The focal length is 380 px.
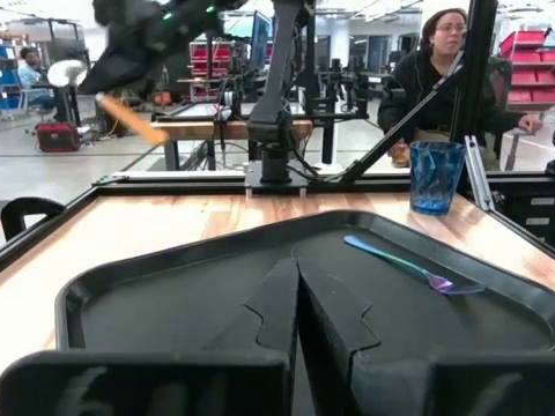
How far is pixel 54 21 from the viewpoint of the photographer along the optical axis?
15.968 ft

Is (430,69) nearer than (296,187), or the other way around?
(296,187)

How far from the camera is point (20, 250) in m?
0.52

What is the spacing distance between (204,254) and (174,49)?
271mm

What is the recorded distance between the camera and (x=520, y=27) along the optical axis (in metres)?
5.57

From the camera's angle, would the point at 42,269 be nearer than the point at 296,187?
Yes

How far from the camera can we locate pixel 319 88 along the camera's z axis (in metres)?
2.17

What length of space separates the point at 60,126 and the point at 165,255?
5.02m

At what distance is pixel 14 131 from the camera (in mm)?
5291

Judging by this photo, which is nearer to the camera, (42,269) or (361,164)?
(42,269)

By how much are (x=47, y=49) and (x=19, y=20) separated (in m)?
0.47

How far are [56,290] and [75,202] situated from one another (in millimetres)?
286

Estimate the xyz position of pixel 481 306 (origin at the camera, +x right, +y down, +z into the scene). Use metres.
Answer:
(0.215, 0.105, 0.399)

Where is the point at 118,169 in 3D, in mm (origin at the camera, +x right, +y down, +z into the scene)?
(-1663, -405, 3850)

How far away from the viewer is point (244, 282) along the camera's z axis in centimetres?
45.2

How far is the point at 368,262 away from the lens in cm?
49.6

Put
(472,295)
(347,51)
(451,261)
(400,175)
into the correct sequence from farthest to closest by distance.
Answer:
1. (347,51)
2. (400,175)
3. (451,261)
4. (472,295)

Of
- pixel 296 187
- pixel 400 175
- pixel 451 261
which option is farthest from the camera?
pixel 400 175

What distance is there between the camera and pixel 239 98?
1988 mm

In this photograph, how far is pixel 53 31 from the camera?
4.87 meters

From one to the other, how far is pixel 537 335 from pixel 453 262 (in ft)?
0.42

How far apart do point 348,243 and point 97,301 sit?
1.114ft

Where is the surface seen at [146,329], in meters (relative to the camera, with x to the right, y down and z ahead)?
(-0.131, 0.122, 0.367)
